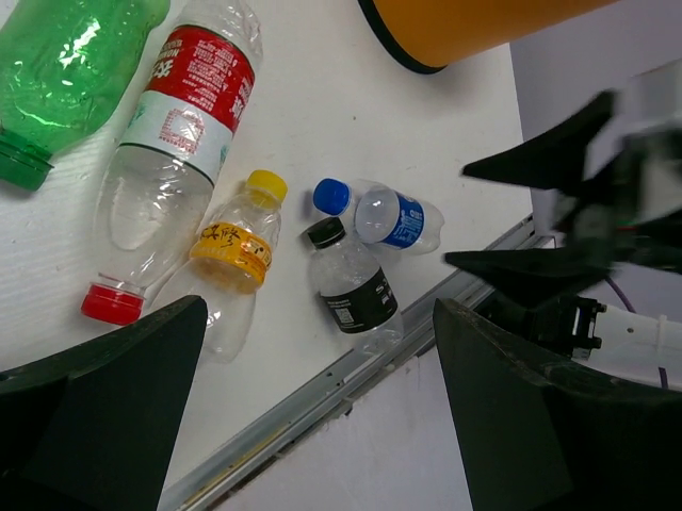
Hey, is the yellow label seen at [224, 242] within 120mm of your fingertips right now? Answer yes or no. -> no
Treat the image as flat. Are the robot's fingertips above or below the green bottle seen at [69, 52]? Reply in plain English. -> In the image, the robot's fingertips are below the green bottle seen at [69, 52].
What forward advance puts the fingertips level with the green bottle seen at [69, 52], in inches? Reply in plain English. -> The axial distance from the jaws to the green bottle seen at [69, 52] is 5.7in.
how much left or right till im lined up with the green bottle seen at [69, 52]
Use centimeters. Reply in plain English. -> Measured sideways from the fingers, the position of the green bottle seen at [69, 52] is 13.8cm to the left.
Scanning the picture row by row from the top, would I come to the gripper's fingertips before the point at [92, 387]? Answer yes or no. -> Yes.
